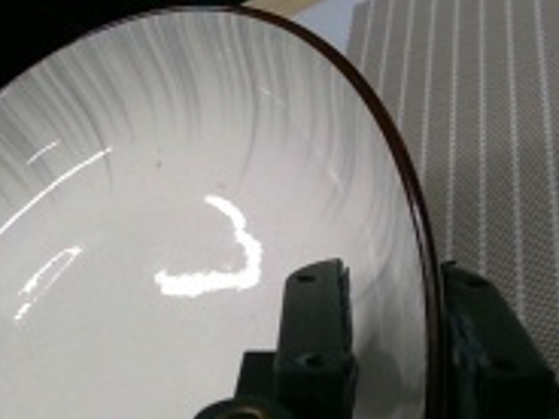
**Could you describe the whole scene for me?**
A shiny white dish with grey streaks and a dark brown rim fills most of the view, with bright reflections on its surface. Two black gripper fingers sit on either side of its rim at the lower right. Behind it on the right is a grey-brown woven surface with pale stripes.

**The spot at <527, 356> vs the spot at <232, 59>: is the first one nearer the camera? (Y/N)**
Y

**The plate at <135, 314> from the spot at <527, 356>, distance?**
10.9 cm

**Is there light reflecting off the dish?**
Yes, there are bright reflections on its glossy surface.

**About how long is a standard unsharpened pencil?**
A standard unsharpened pencil is about 19 centimetres long.

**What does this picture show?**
It shows a close-up of a glossy white plate or shallow bowl with a dark rim between the black fingers of a gripper.

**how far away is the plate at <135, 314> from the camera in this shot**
15.9 cm

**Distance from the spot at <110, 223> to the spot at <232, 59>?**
6.1 cm

